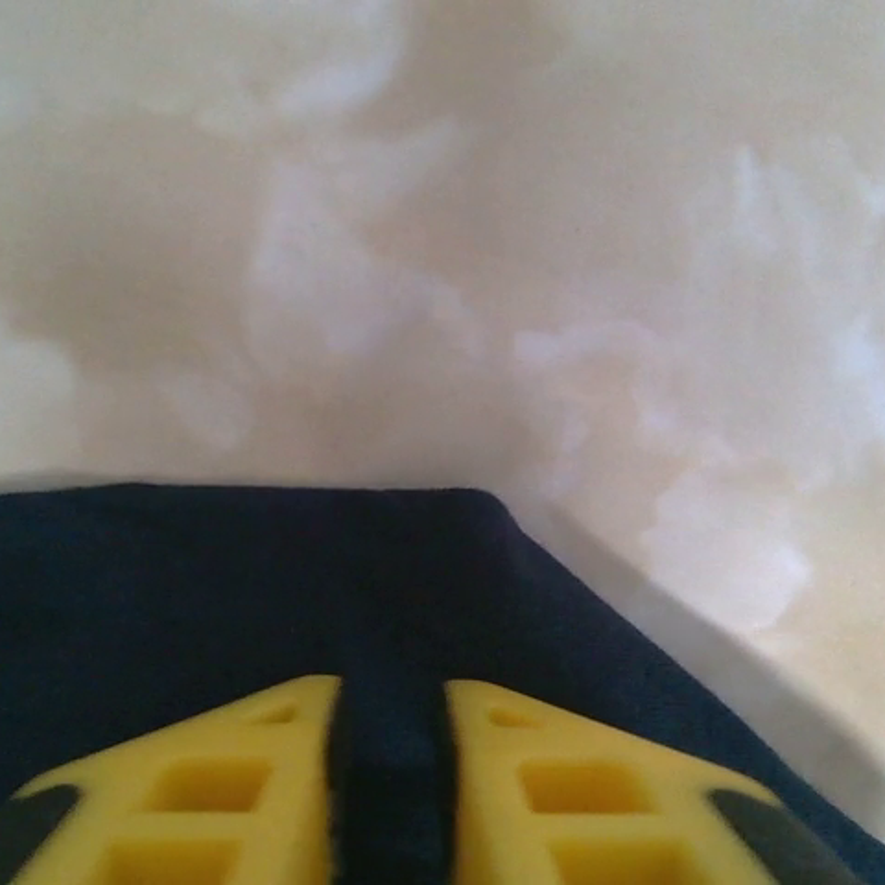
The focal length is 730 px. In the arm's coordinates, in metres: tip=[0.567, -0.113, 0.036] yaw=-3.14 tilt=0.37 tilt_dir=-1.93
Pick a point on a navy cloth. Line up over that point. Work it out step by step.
Navy cloth: pixel (4, 637)
Going straight down, the gripper lands at: (389, 698)
Gap right in the image ≈ -0.051 m
Gap up in the image ≈ 0.009 m
Image right, in the arm's axes = (cos(yaw), sin(yaw)) = (cos(-3.14), sin(-3.14)) = (-1.000, -0.002)
Image up, in the arm's axes = (-sin(yaw), cos(yaw)) = (0.002, -1.000)
Move = gap right * image right + gap up * image up = -0.051 * (-1.000, -0.002) + 0.009 * (0.002, -1.000) = (0.051, -0.009) m
Target = tip + move = (0.567, -0.113) + (0.051, -0.009) = (0.618, -0.122) m
Length of the move = sqrt(0.051^2 + (-0.009)^2) = 0.052 m
Already lined up (within 0.02 m)? 0.052 >= 0.02, so no
